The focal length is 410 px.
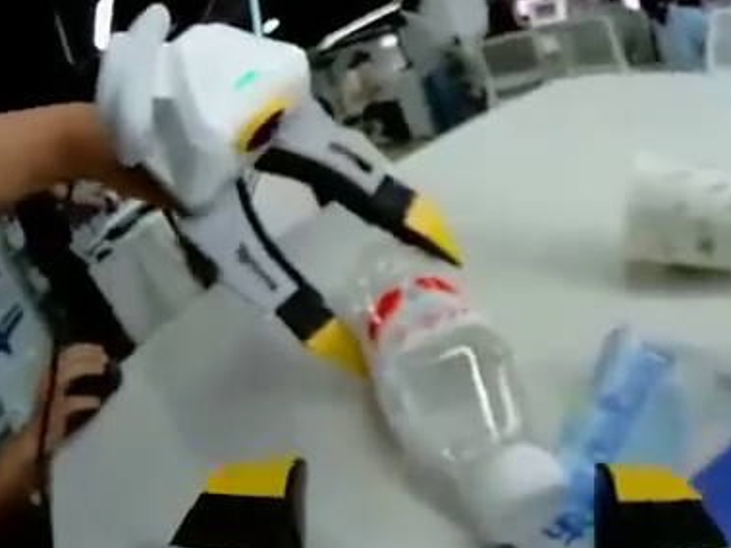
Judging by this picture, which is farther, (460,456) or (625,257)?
(625,257)

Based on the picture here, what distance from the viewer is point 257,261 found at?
0.621 feet

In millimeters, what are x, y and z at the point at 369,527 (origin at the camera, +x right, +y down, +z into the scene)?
(-3, 105, 147)

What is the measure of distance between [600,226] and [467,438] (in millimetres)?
207

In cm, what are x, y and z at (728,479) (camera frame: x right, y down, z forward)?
(11.4, 6.9, 8.1)

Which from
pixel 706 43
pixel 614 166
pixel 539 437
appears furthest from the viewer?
pixel 706 43

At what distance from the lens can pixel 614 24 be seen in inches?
64.77

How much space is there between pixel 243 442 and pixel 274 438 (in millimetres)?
24

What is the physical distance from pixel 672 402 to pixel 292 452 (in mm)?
183

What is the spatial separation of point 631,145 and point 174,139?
0.422 m

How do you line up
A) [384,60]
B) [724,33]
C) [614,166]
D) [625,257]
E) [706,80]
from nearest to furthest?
[625,257]
[614,166]
[706,80]
[724,33]
[384,60]

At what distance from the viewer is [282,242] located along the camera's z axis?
508 millimetres

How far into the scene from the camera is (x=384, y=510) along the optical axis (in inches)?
5.96

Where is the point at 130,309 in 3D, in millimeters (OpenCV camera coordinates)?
(-1013, 140, 1535)

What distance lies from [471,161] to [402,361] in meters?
0.401

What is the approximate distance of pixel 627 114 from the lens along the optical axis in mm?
452

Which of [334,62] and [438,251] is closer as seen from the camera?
[438,251]

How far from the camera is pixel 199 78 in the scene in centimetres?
14.1

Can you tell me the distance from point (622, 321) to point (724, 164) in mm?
234

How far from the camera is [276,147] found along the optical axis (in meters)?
0.199

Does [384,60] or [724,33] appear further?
[384,60]

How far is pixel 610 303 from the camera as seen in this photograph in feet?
0.629

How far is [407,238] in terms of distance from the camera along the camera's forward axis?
221mm
